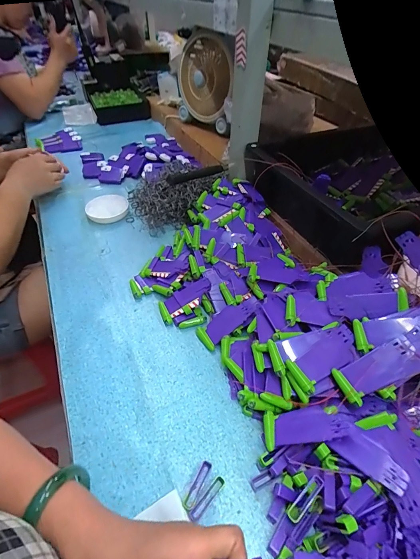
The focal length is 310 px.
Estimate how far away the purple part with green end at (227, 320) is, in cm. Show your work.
Endpoints: (202, 342), (253, 296)
Real size ≈ 10.2 cm
Size in pixels = √((253 - 202)² + (342 - 296)²) = 69 px
Distance = focal length · real size / size in pixels = 310 · 10.2 / 69 = 45.8 cm
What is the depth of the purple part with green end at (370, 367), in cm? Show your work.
Endpoints: (334, 381), (419, 337)
Real size ≈ 10.5 cm
Size in pixels = √((419 - 334)² + (381 - 337)²) = 96 px
Distance = focal length · real size / size in pixels = 310 · 10.5 / 96 = 33.9 cm
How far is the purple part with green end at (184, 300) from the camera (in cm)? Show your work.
Endpoints: (161, 316), (211, 284)
Real size ≈ 9.3 cm
Size in pixels = √((211 - 161)² + (316 - 284)²) = 59 px
Distance = focal length · real size / size in pixels = 310 · 9.3 / 59 = 48.9 cm
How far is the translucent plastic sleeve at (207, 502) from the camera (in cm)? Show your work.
Endpoints: (222, 478), (191, 520)
Real size ≈ 5.4 cm
Size in pixels = √((222 - 191)² + (520 - 478)²) = 52 px
Distance = focal length · real size / size in pixels = 310 · 5.4 / 52 = 32.2 cm
